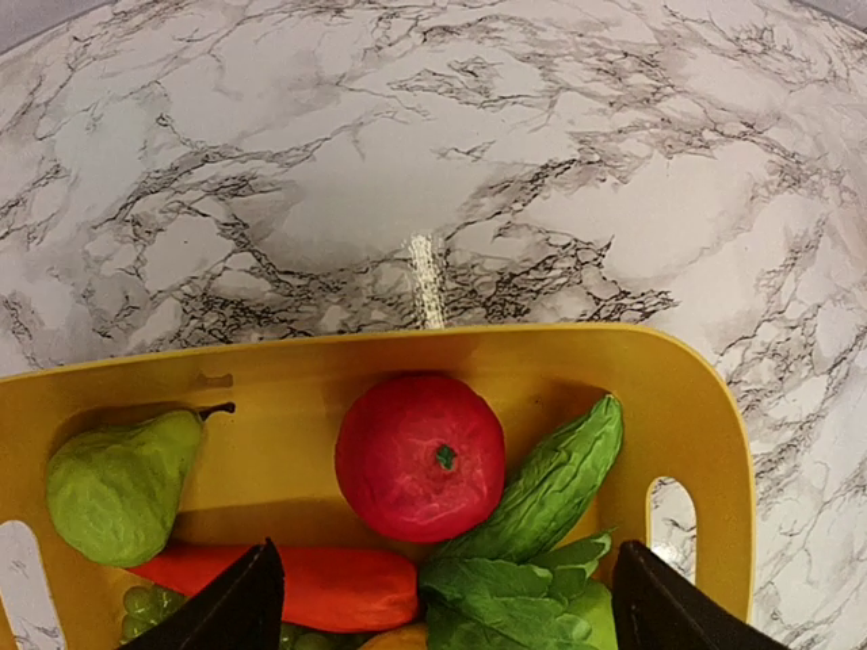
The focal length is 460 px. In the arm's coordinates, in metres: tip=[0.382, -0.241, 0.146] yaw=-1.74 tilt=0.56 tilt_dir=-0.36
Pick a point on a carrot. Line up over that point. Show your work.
Carrot: at (342, 589)
Going straight down, the gripper lands at: (425, 502)
Error right in the image ≈ -0.036 m
Error up in the image ≈ -0.047 m
Image right, in the arm's axes = (cos(yaw), sin(yaw)) = (cos(-1.74), sin(-1.74)) = (-0.168, -0.986)
Image up, in the arm's axes = (-sin(yaw), cos(yaw)) = (0.986, -0.168)
Move = error right * image right + error up * image up = -0.036 * (-0.168, -0.986) + (-0.047) * (0.986, -0.168) = (-0.040, 0.043) m
Target = tip + move = (0.382, -0.241) + (-0.040, 0.043) = (0.342, -0.198) m
Distance to move = sqrt((-0.040)^2 + 0.043^2) = 0.059 m
Lined up before moving (within 0.02 m)? 0.059 >= 0.02, so no
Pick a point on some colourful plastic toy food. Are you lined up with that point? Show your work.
Colourful plastic toy food: at (115, 480)
Going straight down, the gripper lands at: (425, 502)
Error right in the image ≈ -0.133 m
Error up in the image ≈ 0.001 m
Image right, in the arm's axes = (cos(yaw), sin(yaw)) = (cos(-1.74), sin(-1.74)) = (-0.168, -0.986)
Image up, in the arm's axes = (-sin(yaw), cos(yaw)) = (0.986, -0.168)
Move = error right * image right + error up * image up = -0.133 * (-0.168, -0.986) + 0.001 * (0.986, -0.168) = (0.023, 0.131) m
Target = tip + move = (0.382, -0.241) + (0.023, 0.131) = (0.405, -0.110) m
Distance to move = sqrt(0.023^2 + 0.131^2) = 0.133 m
Lined up (within 0.02 m)? 0.133 >= 0.02, so no
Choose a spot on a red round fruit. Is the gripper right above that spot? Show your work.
Red round fruit: at (420, 459)
Going straight down, the gripper lands at: (425, 502)
Error right in the image ≈ -0.002 m
Error up in the image ≈ 0.016 m
Image right, in the arm's axes = (cos(yaw), sin(yaw)) = (cos(-1.74), sin(-1.74)) = (-0.168, -0.986)
Image up, in the arm's axes = (-sin(yaw), cos(yaw)) = (0.986, -0.168)
Move = error right * image right + error up * image up = -0.002 * (-0.168, -0.986) + 0.016 * (0.986, -0.168) = (0.016, -0.001) m
Target = tip + move = (0.382, -0.241) + (0.016, -0.001) = (0.398, -0.242) m
Distance to move = sqrt(0.016^2 + (-0.001)^2) = 0.016 m
Lined up (within 0.02 m)? 0.016 < 0.02, so yes
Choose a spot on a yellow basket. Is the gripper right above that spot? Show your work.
Yellow basket: at (263, 481)
Going straight down, the gripper lands at: (425, 502)
Error right in the image ≈ -0.080 m
Error up in the image ≈ -0.007 m (measured parallel to the ground, though from here the point appears above the landing spot)
Image right, in the arm's axes = (cos(yaw), sin(yaw)) = (cos(-1.74), sin(-1.74)) = (-0.168, -0.986)
Image up, in the arm's axes = (-sin(yaw), cos(yaw)) = (0.986, -0.168)
Move = error right * image right + error up * image up = -0.080 * (-0.168, -0.986) + (-0.007) * (0.986, -0.168) = (0.007, 0.080) m
Target = tip + move = (0.382, -0.241) + (0.007, 0.080) = (0.389, -0.161) m
Distance to move = sqrt(0.007^2 + 0.080^2) = 0.080 m
Lined up (within 0.02 m)? 0.080 >= 0.02, so no
